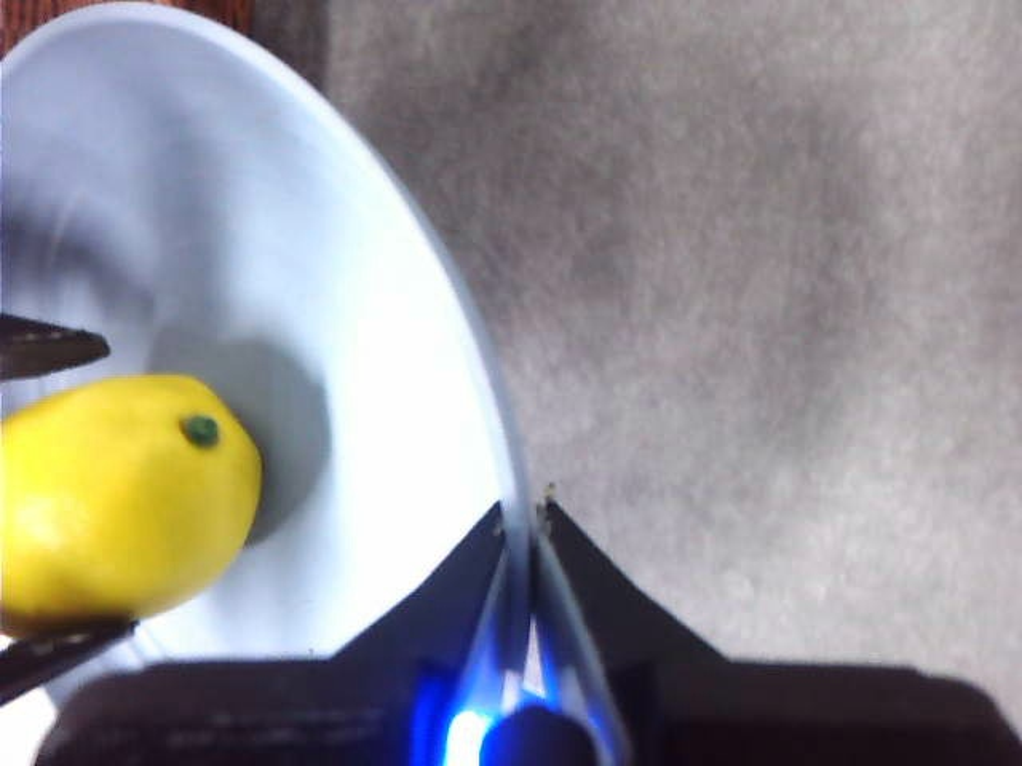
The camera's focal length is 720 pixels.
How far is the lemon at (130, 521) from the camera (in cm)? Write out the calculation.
Real span ≈ 5.7 cm
Edges: (130, 377), (130, 618)
Span in pixels = 618 − 377 = 241 px
Depth = focal length × real span / span in pixels = 720 × 5.7 / 241 = 17.0 cm
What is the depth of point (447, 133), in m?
0.27
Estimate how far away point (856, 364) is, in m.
0.20
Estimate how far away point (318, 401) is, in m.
0.17
